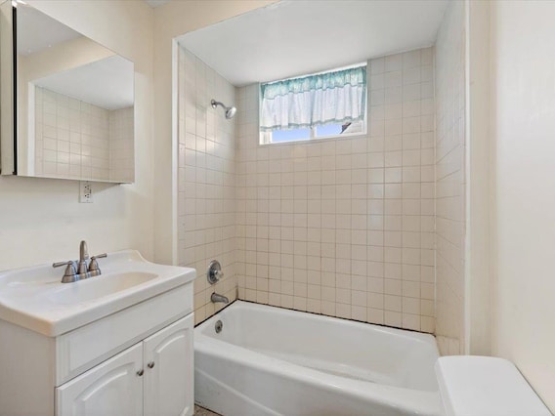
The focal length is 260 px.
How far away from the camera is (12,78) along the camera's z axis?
1023 millimetres

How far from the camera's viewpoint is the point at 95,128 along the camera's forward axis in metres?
1.36

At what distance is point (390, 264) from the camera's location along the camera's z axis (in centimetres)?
199

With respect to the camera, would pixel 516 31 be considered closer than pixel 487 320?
Yes

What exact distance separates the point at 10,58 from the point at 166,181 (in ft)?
2.91

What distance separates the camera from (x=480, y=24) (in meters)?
1.07

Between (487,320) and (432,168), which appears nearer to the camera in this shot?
(487,320)

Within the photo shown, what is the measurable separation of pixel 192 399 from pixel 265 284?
1081 millimetres

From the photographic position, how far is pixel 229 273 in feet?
7.55

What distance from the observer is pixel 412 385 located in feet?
5.41

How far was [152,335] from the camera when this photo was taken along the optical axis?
3.72 ft

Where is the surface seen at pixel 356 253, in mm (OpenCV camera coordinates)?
(603, 351, 2077)

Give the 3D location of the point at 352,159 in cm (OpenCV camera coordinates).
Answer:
(57, -38, 208)

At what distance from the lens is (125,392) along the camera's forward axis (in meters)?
1.01

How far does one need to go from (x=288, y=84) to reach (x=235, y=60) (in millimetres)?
522

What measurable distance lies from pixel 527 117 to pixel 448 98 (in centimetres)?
79

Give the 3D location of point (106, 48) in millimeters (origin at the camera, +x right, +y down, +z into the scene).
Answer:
(-952, -884, 1411)

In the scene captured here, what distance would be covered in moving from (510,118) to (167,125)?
1.71m

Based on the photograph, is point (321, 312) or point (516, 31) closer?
point (516, 31)

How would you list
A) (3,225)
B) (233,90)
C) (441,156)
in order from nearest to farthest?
1. (3,225)
2. (441,156)
3. (233,90)

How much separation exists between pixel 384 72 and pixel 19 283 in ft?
8.13

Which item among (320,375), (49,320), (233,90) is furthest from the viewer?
(233,90)

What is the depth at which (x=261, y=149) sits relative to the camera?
2.34 metres
